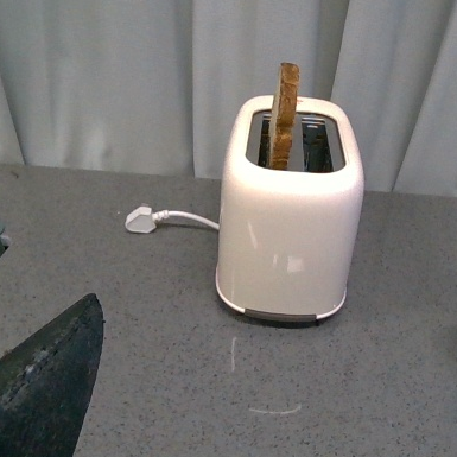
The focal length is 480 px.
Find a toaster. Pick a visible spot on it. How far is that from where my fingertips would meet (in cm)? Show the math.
Where the fingertips would meet: pixel (295, 325), depth ≈ 10.2 cm
Toaster: pixel (290, 226), depth ≈ 40.7 cm
Forward = object depth - fingertip depth = 40.7 - 10.2 = 30.5 cm
Right of the fingertips ≈ 2.2 cm
Down from the fingertips ≈ -2.1 cm
Distance = √(forward² + right² + down²) = √(30.5² + 2.2² + (-2.1)²) = 30.7 cm
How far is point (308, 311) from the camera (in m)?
0.462
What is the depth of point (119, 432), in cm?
37.4
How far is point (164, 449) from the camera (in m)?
0.365
